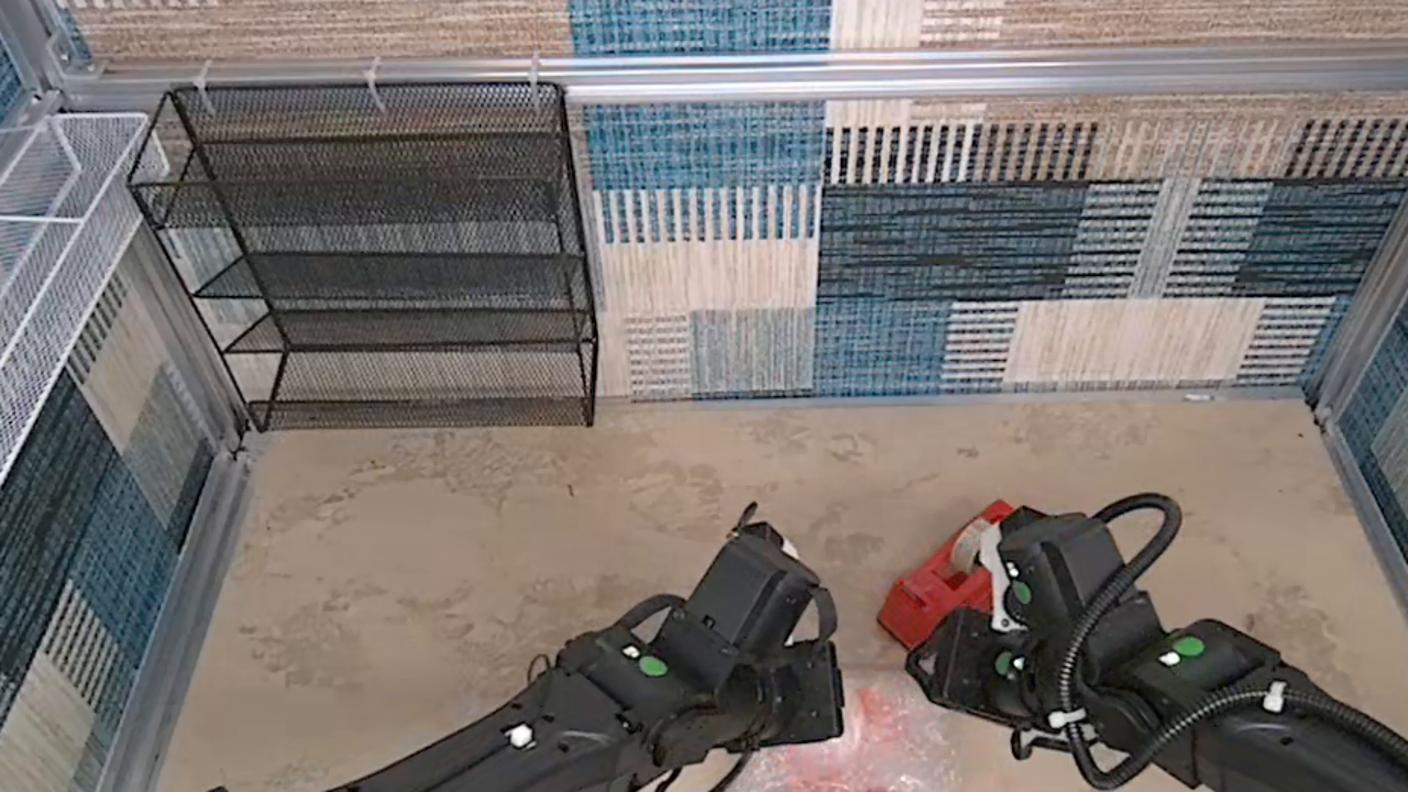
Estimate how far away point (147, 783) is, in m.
1.00
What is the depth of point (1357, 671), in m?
1.03
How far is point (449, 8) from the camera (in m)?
0.93
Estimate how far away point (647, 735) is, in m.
0.59
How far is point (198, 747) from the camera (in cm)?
101.1
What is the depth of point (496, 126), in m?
1.01
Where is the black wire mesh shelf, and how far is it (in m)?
(374, 257), 1.118 m
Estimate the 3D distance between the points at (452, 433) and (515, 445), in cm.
6.9
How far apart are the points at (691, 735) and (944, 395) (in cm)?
74.9
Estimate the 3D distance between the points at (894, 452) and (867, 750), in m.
0.37
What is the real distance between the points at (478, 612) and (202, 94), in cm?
49.3
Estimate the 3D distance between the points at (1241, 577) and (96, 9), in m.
1.10
